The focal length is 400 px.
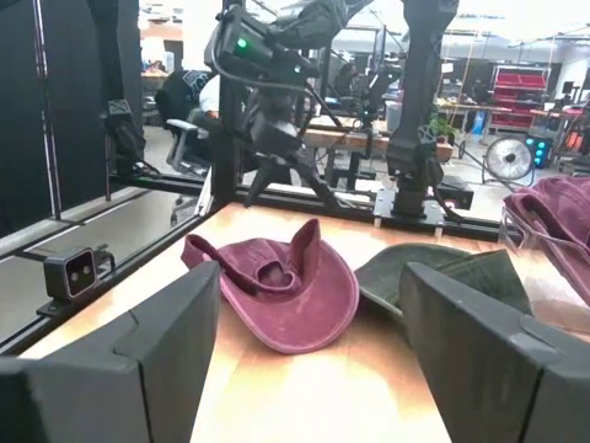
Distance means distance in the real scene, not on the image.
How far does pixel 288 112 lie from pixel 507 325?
483mm

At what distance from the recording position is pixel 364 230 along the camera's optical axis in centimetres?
73.0

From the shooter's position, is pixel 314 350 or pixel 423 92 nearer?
pixel 314 350

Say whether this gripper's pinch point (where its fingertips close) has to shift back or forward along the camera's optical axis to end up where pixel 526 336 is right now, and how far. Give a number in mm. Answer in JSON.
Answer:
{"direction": "back", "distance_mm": 42}

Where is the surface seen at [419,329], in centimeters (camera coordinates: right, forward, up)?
(2.9, 9.6, -2.5)

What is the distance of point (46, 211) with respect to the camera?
2473 millimetres

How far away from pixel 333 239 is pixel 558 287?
1.035 feet

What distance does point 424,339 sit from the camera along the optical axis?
3.67 inches

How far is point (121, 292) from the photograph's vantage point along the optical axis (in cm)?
45.2

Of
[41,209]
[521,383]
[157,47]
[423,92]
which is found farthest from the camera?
[157,47]

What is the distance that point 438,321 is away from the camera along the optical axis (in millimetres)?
87

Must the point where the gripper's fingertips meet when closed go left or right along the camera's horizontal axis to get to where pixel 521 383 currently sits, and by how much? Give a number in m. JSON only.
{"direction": "right", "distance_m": 0.031}

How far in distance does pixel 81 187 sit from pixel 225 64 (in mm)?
2628

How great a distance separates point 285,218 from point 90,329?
1.400 ft

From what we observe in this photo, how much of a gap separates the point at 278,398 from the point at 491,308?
29.1 cm

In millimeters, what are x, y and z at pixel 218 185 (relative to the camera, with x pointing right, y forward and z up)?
(-151, 768, 71)

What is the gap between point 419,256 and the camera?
0.53m

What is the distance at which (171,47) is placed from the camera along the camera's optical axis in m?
4.20

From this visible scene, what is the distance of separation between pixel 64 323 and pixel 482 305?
1.399 feet

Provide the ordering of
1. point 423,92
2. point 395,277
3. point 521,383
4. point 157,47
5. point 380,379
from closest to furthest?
point 521,383, point 380,379, point 395,277, point 423,92, point 157,47

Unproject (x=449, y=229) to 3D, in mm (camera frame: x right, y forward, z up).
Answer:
(284, 752, -15)

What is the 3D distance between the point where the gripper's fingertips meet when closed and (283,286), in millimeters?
368

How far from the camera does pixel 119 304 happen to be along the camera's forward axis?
0.43 m

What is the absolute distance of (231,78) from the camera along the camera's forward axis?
0.49 m

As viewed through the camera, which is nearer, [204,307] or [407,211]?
[204,307]

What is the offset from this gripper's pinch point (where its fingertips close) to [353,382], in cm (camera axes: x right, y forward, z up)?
(4.9, 25.3, -12.7)

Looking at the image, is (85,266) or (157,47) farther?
(157,47)
